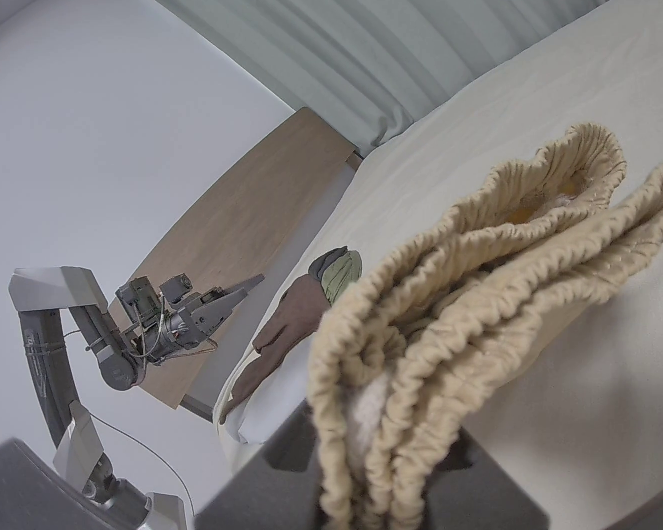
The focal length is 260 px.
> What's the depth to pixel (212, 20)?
1000 mm.
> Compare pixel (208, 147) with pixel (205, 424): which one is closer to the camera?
Pixel (205, 424).
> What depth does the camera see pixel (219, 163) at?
1115 mm.
